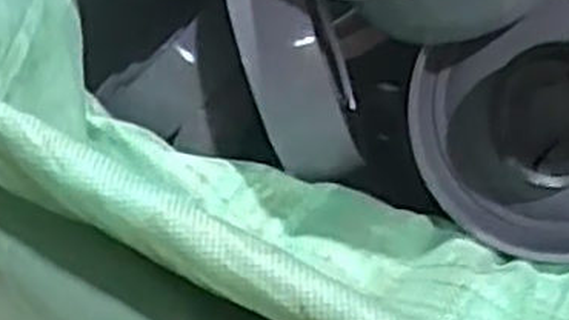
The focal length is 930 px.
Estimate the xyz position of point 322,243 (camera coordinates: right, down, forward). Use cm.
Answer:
(2.0, 4.5, 49.4)

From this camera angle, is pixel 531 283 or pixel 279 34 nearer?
pixel 531 283

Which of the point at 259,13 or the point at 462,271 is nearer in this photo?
the point at 462,271

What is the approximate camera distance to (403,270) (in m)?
0.488

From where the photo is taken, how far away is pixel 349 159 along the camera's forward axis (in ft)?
1.803

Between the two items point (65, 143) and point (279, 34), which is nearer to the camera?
point (65, 143)

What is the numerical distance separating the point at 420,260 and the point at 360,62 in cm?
21.7

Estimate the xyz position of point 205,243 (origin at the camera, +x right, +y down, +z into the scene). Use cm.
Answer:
(-3.3, 3.5, 39.5)

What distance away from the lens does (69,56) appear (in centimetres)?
57.0

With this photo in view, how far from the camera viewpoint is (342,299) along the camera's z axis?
38.2cm

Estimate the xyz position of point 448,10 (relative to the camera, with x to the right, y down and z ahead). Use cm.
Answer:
(8.0, -7.4, 45.0)

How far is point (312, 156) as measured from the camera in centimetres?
54.5

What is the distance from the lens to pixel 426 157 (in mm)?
520

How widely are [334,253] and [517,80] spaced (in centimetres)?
13.4

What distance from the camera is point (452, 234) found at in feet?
1.645

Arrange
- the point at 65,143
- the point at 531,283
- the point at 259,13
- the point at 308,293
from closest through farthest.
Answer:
the point at 308,293
the point at 65,143
the point at 531,283
the point at 259,13

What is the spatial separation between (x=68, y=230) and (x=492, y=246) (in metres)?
0.324

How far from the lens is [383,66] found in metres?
0.656

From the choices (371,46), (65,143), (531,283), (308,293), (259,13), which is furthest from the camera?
(371,46)

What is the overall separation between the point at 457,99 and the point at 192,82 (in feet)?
0.670

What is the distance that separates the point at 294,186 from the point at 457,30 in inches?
5.29

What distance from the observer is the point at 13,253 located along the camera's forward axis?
65.9cm
